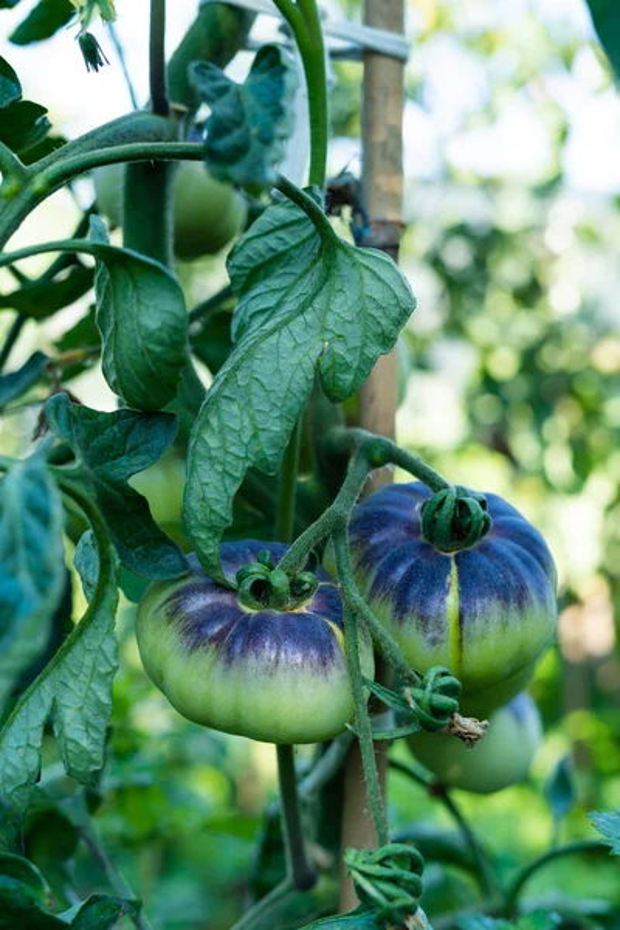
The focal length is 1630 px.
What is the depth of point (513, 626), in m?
0.530
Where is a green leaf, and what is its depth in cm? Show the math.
Location: (287, 355)
Edges: (194, 541), (343, 244)
Span in the image = √((343 - 194)² + (541 - 244)²) = 332 px
True span ≈ 10.2 cm
Depth = focal length × true span / span in the image = 1630 × 10.2 / 332 = 50.1 cm
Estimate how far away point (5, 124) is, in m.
0.533
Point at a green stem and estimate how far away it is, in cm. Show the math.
Location: (361, 707)
Edges: (337, 533), (380, 843)
Span in the image = √((380 - 337)² + (843 - 533)²) = 313 px
True span ≈ 9.1 cm
Depth = focal length × true span / span in the image = 1630 × 9.1 / 313 = 47.4 cm
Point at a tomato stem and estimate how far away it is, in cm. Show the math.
Location: (293, 822)
Edges: (282, 746), (303, 890)
Span in the image = √((303 - 282)² + (890 - 746)²) = 146 px
True span ≈ 5.5 cm
Depth = focal length × true span / span in the image = 1630 × 5.5 / 146 = 61.4 cm
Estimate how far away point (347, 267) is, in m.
0.503
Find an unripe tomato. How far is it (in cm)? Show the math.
Location: (248, 654)
Edges: (140, 608), (351, 698)
Span in the image = √((351 - 140)² + (698 - 608)²) = 229 px
True span ≈ 6.8 cm
Depth = focal length × true span / span in the image = 1630 × 6.8 / 229 = 48.4 cm
